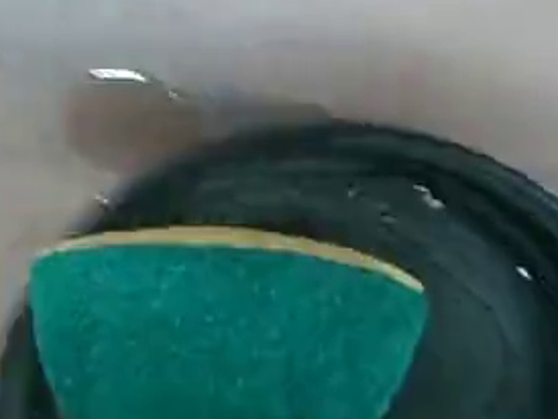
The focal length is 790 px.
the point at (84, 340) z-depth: 12.2 centimeters
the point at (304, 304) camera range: 12.4 centimeters
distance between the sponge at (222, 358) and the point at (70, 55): 10.6 centimeters
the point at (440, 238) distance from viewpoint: 20.2 centimeters
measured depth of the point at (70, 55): 19.6 centimeters
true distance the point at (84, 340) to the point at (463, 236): 11.1 centimeters
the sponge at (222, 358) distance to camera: 12.2 centimeters
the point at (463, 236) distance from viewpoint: 20.1 centimeters
